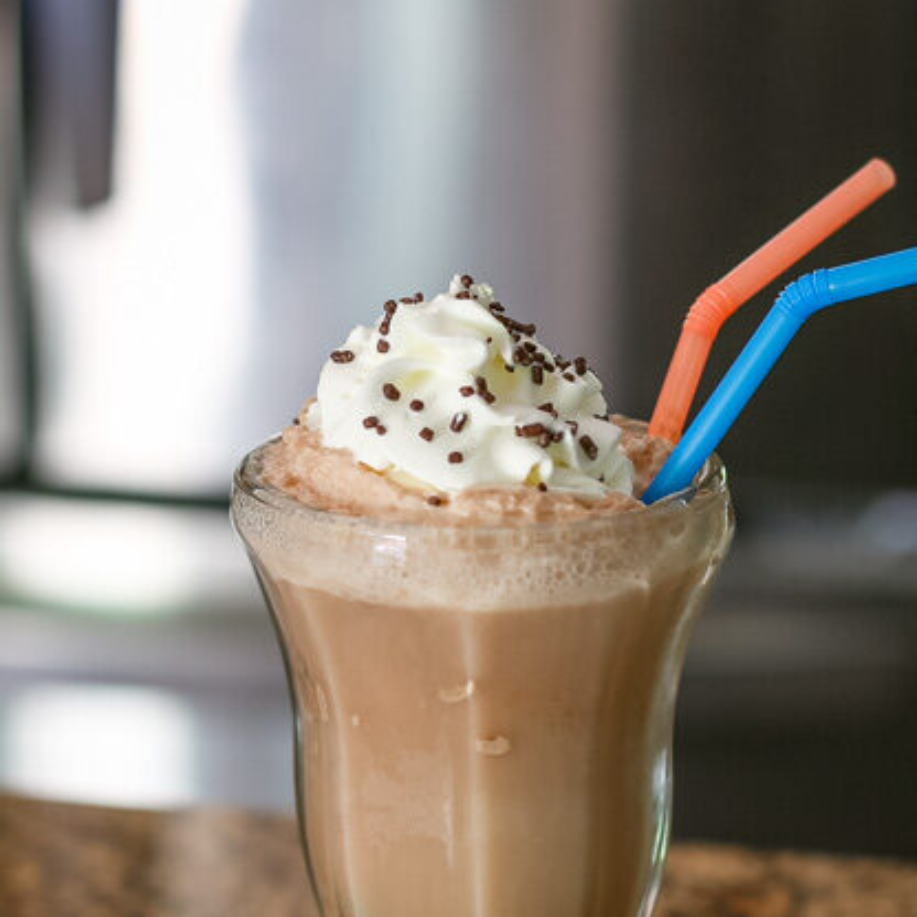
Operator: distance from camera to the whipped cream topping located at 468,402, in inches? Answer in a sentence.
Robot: Seen from the camera, the whipped cream topping located at 468,402 lies at a depth of 22.8 in.
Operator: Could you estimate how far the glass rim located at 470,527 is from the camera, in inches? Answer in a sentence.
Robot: The range from the camera to the glass rim located at 470,527 is 22.1 in.
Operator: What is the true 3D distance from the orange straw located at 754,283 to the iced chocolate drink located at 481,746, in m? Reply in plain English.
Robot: Straight-line distance, the orange straw located at 754,283 to the iced chocolate drink located at 481,746: 0.102 m.
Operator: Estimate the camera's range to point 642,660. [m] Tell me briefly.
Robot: From the lens, point 642,660 is about 0.584 m away.
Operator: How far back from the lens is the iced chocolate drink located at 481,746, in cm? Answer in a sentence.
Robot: The z-distance from the camera to the iced chocolate drink located at 481,746 is 57.8 cm.
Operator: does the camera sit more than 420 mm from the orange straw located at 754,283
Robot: Yes.
